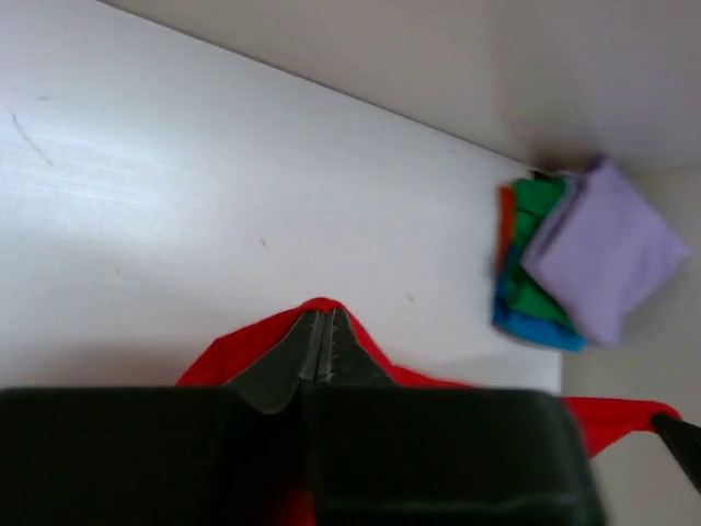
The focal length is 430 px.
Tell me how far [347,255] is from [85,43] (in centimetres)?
28.8

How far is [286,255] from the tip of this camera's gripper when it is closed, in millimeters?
272

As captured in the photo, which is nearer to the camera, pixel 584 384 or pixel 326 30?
pixel 326 30

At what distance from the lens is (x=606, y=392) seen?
0.71 metres

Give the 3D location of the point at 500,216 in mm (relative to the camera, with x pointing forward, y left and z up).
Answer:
(638, -235, 75)

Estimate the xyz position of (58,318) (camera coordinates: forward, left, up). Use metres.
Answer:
(0.301, 0.200, -0.036)

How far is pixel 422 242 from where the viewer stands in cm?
53.3

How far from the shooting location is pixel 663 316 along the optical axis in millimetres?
672

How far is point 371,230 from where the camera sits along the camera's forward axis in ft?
1.58

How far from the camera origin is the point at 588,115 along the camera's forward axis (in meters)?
0.51

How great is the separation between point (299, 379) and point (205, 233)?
30.7cm

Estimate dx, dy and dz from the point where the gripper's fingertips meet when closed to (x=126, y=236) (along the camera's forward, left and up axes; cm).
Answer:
(17.9, 16.0, 4.1)

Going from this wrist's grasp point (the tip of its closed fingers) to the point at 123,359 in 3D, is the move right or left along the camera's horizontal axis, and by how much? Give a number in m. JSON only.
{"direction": "left", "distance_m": 0.162}

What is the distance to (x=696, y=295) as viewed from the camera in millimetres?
647

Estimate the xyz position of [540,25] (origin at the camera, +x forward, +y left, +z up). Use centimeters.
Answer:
(35.0, -16.3, 19.8)

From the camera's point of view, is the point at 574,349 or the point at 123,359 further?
the point at 574,349

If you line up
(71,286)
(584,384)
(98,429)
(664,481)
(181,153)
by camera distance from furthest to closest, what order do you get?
(584,384)
(664,481)
(181,153)
(71,286)
(98,429)

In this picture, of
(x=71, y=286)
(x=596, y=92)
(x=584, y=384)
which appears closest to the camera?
(x=71, y=286)

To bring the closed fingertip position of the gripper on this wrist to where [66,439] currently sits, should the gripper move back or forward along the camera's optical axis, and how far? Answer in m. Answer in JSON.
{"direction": "back", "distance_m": 0.117}

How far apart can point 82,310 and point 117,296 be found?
0.083ft

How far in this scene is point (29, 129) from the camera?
0.956 feet

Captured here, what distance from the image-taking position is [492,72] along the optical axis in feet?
1.38

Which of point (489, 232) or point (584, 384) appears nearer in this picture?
point (489, 232)

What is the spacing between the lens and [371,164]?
482 millimetres

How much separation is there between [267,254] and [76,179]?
0.537ft

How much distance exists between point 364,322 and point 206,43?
0.31m

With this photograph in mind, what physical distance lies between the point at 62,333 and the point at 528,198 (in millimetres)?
570
